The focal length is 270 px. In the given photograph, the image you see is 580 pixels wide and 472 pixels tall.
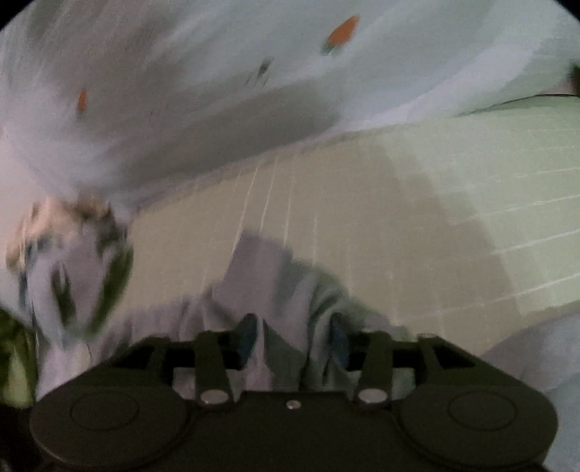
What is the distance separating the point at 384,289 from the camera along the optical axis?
23.2cm

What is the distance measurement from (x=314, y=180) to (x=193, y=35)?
281mm

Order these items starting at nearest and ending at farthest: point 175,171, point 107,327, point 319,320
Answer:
point 319,320
point 107,327
point 175,171

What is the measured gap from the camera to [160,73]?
30.9 cm

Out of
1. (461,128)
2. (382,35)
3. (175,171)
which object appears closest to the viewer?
(382,35)

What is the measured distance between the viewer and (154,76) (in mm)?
312

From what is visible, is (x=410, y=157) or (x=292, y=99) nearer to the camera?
(x=410, y=157)

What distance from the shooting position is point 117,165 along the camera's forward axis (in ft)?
1.605

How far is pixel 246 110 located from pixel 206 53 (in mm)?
121

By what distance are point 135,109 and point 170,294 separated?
32.8cm

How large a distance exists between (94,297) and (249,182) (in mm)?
353

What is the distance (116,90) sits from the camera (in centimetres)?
32.3

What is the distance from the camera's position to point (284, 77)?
33.8 cm

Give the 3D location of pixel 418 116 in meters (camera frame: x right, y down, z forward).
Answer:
(0.196, -0.217, 0.365)

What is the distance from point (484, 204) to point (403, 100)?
228 millimetres

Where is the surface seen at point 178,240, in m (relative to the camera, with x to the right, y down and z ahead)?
(-0.204, -0.017, 0.433)

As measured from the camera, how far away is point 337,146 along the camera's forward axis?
406 mm

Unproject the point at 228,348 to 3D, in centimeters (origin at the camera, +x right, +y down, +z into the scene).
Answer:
(-2.4, 3.5, 9.0)

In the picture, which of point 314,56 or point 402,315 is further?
point 314,56

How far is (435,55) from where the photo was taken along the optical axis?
28.4 centimetres

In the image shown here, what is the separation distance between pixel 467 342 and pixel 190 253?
376 millimetres

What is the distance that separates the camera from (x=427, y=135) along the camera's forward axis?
0.341 meters

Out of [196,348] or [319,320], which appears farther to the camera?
[319,320]
